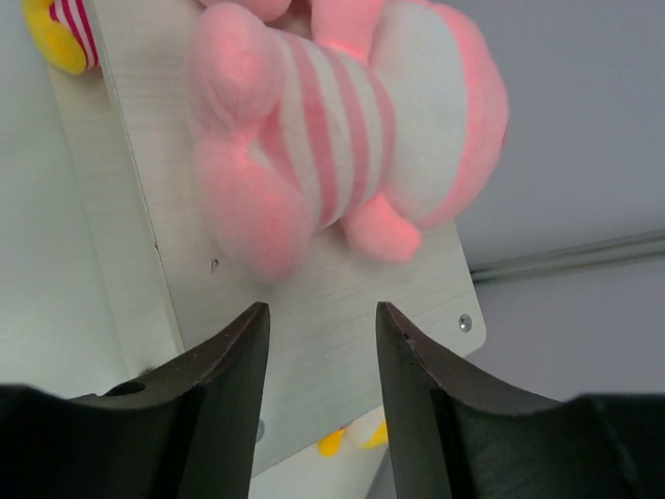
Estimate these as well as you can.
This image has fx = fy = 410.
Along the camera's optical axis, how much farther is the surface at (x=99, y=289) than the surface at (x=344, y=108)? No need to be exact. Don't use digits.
Thirty centimetres.
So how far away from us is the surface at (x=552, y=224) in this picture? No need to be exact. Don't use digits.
Sixty-five centimetres.
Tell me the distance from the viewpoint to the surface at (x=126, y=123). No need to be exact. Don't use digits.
Eighteen centimetres.
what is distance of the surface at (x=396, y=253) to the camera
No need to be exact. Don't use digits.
Twenty-one centimetres.
